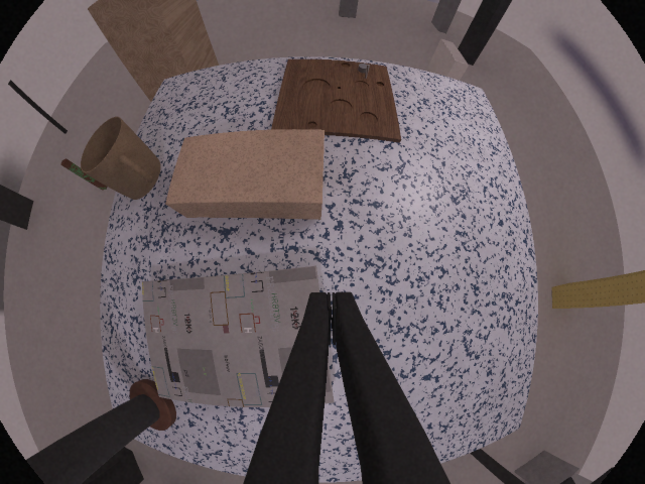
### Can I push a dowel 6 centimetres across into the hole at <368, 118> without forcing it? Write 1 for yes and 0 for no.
0

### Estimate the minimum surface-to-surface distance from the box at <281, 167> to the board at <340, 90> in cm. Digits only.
4

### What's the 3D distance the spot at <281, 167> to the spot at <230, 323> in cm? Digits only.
19

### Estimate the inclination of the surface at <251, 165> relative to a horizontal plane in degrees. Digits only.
0

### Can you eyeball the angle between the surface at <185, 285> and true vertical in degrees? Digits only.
90

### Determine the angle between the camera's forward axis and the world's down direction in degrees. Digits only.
12

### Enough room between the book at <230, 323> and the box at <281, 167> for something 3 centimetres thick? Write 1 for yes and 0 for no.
1

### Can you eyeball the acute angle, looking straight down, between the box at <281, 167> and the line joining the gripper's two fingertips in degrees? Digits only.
2

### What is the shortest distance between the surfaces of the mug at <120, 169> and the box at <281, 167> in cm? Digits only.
6

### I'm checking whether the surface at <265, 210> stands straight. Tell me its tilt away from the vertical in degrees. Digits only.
0

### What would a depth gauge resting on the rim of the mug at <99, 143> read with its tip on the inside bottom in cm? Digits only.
12

